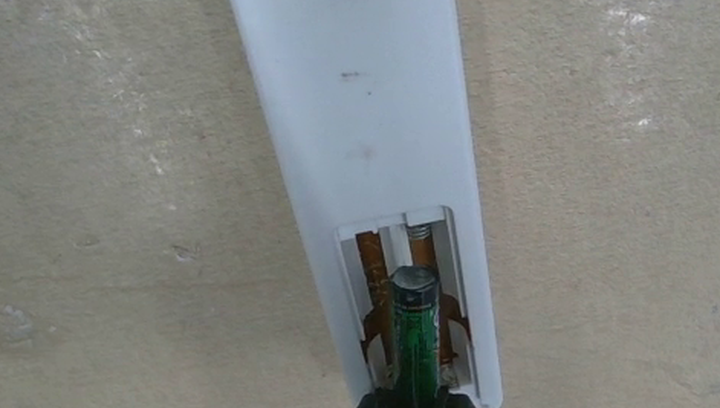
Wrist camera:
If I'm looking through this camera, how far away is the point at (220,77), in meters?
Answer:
That's 0.134 m.
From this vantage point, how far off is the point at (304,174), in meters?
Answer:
Estimated at 0.121 m.
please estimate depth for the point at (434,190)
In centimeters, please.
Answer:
The camera is 12.4 cm from the point at (434,190).
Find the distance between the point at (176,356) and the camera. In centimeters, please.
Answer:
Its depth is about 16.7 cm.
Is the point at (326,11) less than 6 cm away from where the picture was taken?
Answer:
Nope.
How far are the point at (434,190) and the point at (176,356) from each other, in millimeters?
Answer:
Somewhere around 84 mm.
